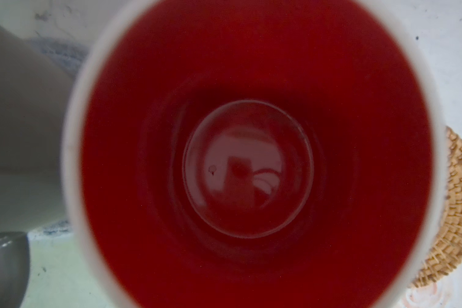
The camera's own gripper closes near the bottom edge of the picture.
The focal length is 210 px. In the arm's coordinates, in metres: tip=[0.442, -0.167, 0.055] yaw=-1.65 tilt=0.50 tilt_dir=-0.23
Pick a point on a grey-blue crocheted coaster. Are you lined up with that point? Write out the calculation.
Grey-blue crocheted coaster: pixel (63, 54)
Spot straight below the gripper: (249, 262)
Offset right in the picture ≈ -0.111 m
Offset up in the picture ≈ 0.121 m
Picture right, in the arm's axes = (cos(yaw), sin(yaw)) = (cos(-1.65), sin(-1.65)) = (-0.079, -0.997)
Picture up, in the arm's axes = (-sin(yaw), cos(yaw)) = (0.997, -0.079)
Move = offset right × picture right + offset up × picture up = -0.111 × (-0.079, -0.997) + 0.121 × (0.997, -0.079) = (0.129, 0.101) m
New position = tip + move = (0.442, -0.167) + (0.129, 0.101) = (0.571, -0.066) m
Distance to move = √(0.129² + 0.101²) = 0.164 m
Lined up (within 0.02 m)? 0.164 ≥ 0.02, so no
